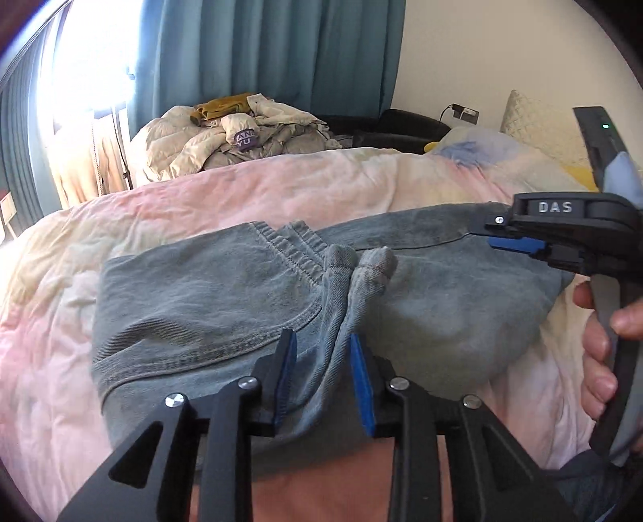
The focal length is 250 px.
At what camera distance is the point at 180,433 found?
5.3cm

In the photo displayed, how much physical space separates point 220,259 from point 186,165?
775 mm

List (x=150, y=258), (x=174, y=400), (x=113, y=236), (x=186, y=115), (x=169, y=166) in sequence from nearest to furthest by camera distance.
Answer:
(x=174, y=400)
(x=150, y=258)
(x=113, y=236)
(x=169, y=166)
(x=186, y=115)

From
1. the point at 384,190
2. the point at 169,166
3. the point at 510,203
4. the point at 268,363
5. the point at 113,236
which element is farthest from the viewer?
the point at 169,166

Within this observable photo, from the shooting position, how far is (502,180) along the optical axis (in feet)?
1.819

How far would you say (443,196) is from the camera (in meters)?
0.435

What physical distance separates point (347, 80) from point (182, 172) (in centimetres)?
125.0

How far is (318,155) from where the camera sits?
47.2 cm

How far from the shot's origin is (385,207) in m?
0.362

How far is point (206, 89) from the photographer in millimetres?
963

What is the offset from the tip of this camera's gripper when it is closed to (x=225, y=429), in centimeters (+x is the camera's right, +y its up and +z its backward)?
(-2.7, -0.9, 7.5)

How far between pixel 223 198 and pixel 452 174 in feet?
1.732

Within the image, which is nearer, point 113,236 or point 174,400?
point 174,400

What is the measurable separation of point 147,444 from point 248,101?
1.205 m

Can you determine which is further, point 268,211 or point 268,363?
point 268,211

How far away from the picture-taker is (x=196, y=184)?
0.366 metres

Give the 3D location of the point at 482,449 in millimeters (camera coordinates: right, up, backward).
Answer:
(46, -50, -45)

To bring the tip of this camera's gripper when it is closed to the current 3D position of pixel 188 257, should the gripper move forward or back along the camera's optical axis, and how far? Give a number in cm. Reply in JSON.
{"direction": "forward", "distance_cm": 8.6}

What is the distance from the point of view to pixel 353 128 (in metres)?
1.459

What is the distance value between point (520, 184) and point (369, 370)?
2.578 ft

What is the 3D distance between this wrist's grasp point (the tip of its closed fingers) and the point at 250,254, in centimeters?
12.2

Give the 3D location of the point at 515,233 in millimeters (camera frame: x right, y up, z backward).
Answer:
(164, 34, -158)

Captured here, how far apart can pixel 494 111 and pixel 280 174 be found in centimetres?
128.4

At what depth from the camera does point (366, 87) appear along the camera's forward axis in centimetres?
134.5

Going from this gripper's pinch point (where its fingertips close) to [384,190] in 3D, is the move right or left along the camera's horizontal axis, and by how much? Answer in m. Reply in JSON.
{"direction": "right", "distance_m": 0.109}

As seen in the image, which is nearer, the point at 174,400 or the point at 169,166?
the point at 174,400

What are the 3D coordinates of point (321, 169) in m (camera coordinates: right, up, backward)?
(0.000, 0.193, -0.427)
